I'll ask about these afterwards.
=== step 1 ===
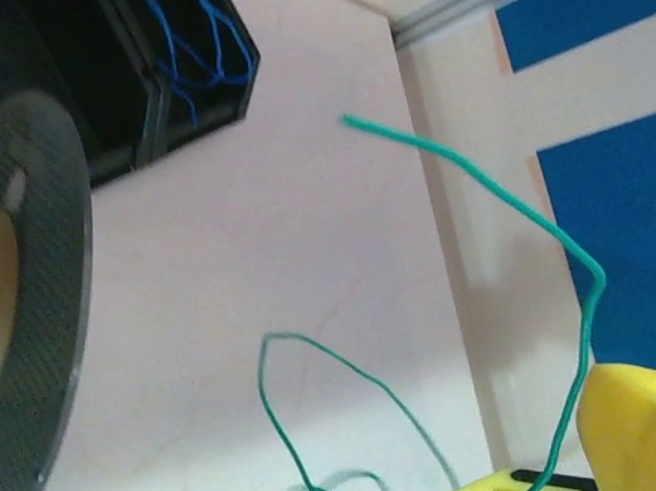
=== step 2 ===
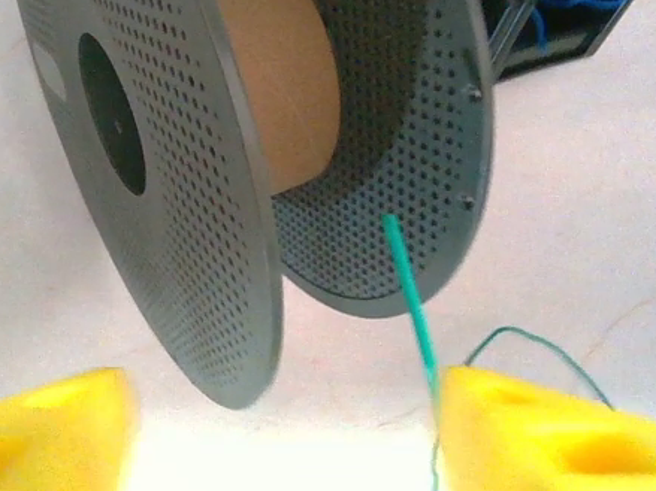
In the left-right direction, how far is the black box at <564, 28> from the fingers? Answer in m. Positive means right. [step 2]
0.184

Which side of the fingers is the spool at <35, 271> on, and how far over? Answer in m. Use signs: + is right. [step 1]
-0.093

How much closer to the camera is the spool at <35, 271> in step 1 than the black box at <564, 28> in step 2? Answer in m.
0.154

